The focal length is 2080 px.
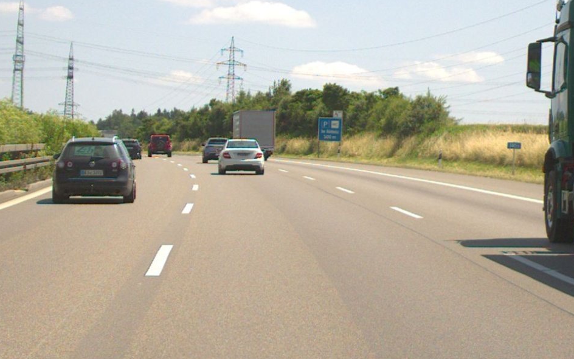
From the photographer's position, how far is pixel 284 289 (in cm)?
1989

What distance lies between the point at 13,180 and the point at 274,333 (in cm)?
3439

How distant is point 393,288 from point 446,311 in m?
2.54

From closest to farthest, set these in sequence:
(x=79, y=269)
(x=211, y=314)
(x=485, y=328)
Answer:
(x=485, y=328) < (x=211, y=314) < (x=79, y=269)

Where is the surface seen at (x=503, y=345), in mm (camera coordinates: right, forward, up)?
(1564, 15029, -1187)

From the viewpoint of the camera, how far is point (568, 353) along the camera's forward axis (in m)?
14.4

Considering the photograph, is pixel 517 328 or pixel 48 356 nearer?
pixel 48 356

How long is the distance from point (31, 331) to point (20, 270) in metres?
6.69

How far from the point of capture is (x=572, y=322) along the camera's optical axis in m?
16.9

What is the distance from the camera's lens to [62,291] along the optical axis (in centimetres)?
1935

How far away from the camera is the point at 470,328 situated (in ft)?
53.0

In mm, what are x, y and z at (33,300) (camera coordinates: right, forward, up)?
(-2235, 18418, -1065)

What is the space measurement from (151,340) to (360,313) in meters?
2.82

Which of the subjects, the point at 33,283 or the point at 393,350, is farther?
the point at 33,283

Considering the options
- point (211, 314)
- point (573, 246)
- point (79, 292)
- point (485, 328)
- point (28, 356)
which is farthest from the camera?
point (573, 246)

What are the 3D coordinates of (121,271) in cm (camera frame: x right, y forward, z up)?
(-178, 2241, -98)

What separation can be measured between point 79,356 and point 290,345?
1.63 meters

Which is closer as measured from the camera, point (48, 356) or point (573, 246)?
point (48, 356)

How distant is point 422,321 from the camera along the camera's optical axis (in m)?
16.8

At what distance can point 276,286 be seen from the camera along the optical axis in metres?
20.2

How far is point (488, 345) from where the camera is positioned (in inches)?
592

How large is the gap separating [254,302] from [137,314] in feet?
5.56

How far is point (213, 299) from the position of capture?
18848mm
